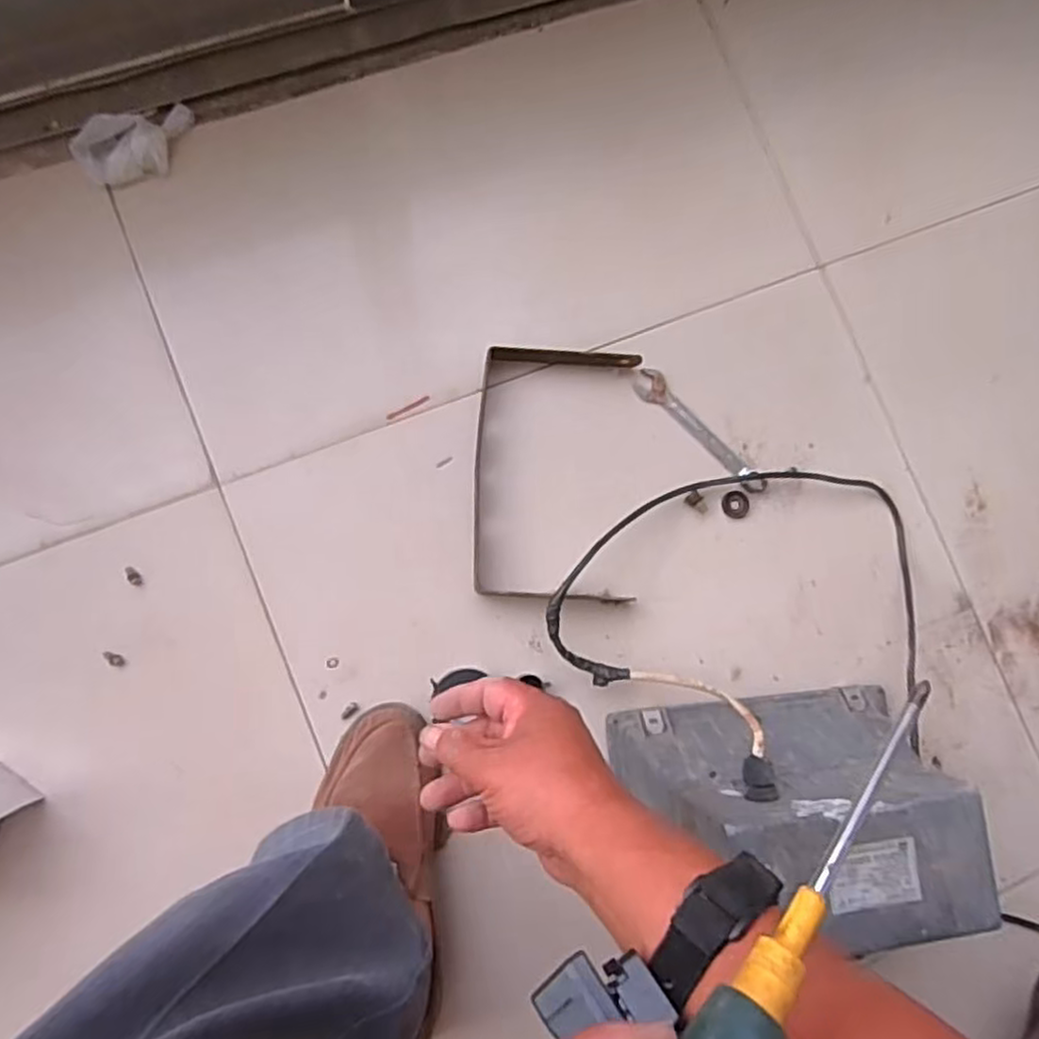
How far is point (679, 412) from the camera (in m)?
0.665
